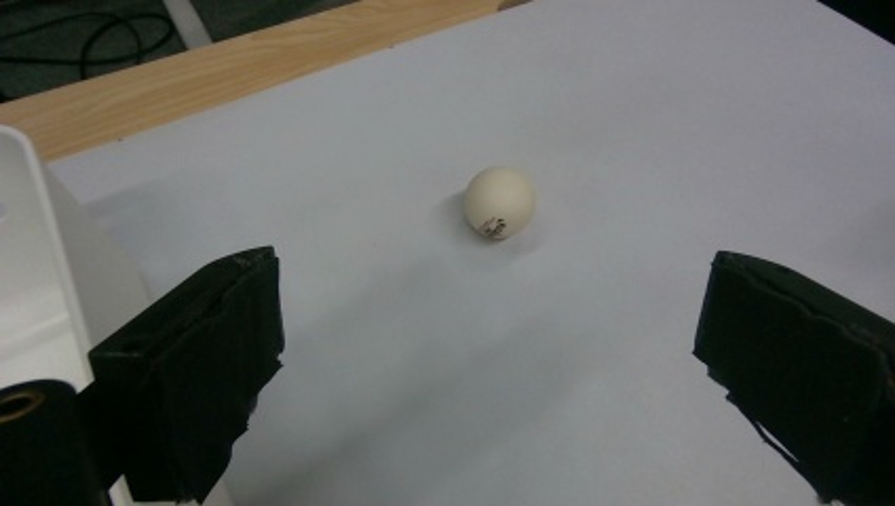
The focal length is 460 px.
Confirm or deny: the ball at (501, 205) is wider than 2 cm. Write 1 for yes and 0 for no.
1
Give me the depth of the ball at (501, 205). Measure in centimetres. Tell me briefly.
24.5 cm.
